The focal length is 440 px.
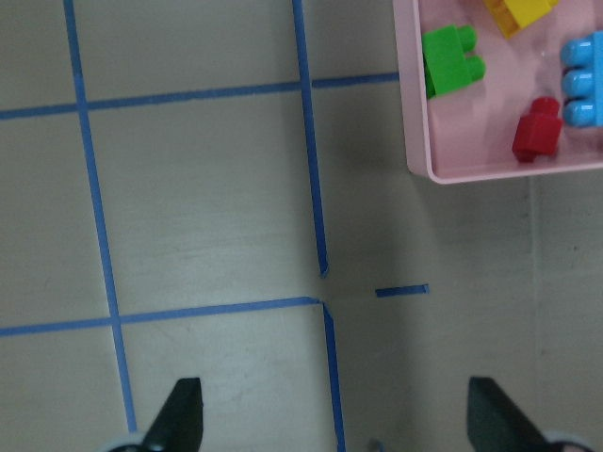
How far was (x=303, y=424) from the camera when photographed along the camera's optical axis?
51.2 cm

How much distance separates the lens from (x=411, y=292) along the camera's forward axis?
0.497m

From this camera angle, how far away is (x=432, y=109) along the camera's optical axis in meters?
0.470

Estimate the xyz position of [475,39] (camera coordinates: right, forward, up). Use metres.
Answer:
(0.172, 0.437, 0.189)

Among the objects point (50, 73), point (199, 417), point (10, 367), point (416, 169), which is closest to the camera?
point (199, 417)

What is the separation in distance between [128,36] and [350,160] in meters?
0.269

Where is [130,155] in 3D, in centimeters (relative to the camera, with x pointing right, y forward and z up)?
(-18.8, 47.4, 7.8)

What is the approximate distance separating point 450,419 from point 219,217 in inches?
14.14

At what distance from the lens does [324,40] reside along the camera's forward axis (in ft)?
1.520

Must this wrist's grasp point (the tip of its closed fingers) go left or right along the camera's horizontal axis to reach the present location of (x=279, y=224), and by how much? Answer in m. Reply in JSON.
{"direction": "left", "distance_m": 0.040}

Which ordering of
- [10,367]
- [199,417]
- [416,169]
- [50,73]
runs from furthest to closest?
[10,367], [50,73], [416,169], [199,417]

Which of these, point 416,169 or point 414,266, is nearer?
point 416,169

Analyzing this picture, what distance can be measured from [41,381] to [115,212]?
21.7 cm

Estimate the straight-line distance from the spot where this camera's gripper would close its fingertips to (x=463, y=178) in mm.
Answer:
273

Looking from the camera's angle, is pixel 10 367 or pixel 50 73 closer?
pixel 50 73

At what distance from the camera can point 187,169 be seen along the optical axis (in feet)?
1.565

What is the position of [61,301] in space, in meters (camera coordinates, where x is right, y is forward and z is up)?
(-0.273, 0.491, -0.083)

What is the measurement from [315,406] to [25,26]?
523mm

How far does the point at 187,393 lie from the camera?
13.3cm

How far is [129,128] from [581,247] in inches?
20.44

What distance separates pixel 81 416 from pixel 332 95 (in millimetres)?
464

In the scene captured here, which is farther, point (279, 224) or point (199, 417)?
point (279, 224)

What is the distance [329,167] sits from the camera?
479 mm

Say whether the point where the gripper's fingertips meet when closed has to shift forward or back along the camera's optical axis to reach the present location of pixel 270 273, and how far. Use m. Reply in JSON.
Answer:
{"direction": "forward", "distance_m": 0.331}

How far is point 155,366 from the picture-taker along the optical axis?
1.646ft

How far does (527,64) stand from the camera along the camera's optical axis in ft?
1.537

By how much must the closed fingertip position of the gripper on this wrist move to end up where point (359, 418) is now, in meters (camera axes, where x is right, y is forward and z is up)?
(0.053, 0.352, -0.167)
